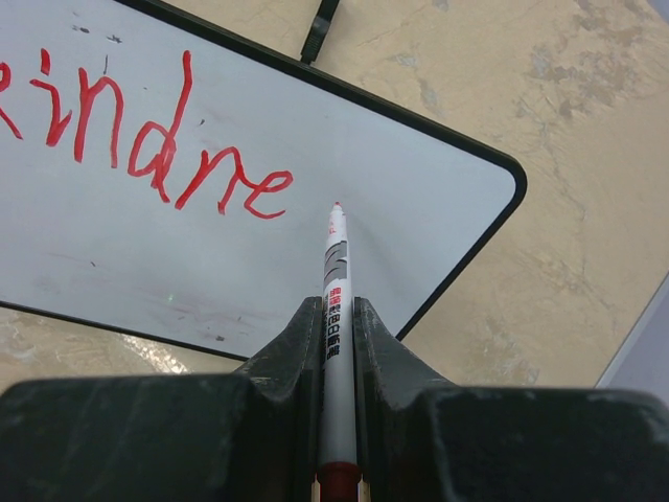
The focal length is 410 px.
is point (478, 54) closer than 0.8 m to the camera
(yes/no)
Yes.
What depth does the camera see point (645, 168) at? Tell me briefly.
Approximately 0.40 m.
which one closer to camera, point (438, 29) or point (100, 237)? Answer in a sentence.
Point (100, 237) is in front.
Guess how far point (49, 235) is from the lens. Tell me briefly.
Somewhere near 0.22 m.
What's the depth of point (316, 367) in this frame? Answer in a sentence.
It's roughly 0.09 m from the lens.
Is point (632, 292) nearer than 0.17 m to the camera or not? (yes/no)
No.
Based on this photo, what's the distance between point (49, 235) and point (100, 237)? Tell me briefly.
Approximately 0.03 m.
